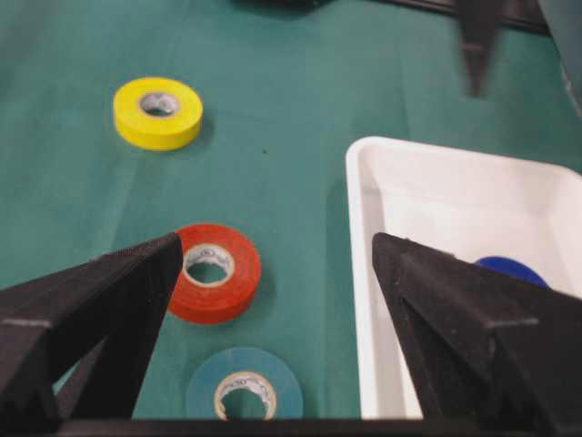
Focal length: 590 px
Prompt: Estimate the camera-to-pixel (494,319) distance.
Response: 8.9 cm

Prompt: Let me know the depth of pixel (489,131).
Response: 57.3 cm

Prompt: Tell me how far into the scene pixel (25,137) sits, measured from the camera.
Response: 45.1 cm

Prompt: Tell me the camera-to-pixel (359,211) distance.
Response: 42.6 cm

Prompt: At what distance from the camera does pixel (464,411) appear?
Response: 11.5 cm

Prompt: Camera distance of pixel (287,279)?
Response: 42.0 cm

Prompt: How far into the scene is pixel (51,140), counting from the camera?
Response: 45.4 cm

